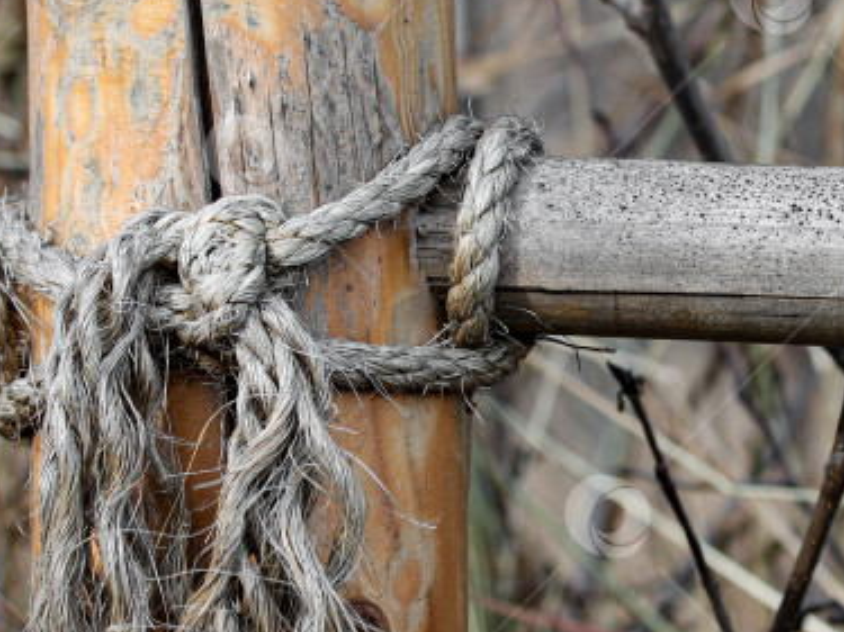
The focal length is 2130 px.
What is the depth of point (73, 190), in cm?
48.4
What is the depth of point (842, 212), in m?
0.480
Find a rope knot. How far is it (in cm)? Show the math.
Pixel: (223, 268)
Endpoints: (199, 347), (244, 196)
Apparent span = √((244 - 199)² + (347 - 196)²) = 158 px
Physical span ≈ 3.5 cm
Distance from the camera = focal length × physical span / apparent span = 2130 × 3.5 / 158 = 47.2 cm
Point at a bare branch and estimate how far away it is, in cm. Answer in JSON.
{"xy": [683, 518], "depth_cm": 58.2}
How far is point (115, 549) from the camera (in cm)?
46.5
